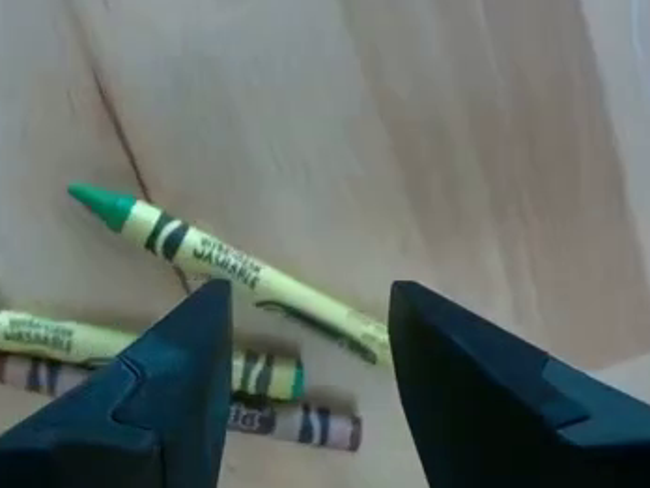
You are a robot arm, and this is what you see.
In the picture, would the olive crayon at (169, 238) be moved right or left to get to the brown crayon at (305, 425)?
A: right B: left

A

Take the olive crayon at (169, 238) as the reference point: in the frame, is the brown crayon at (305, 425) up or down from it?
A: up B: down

B

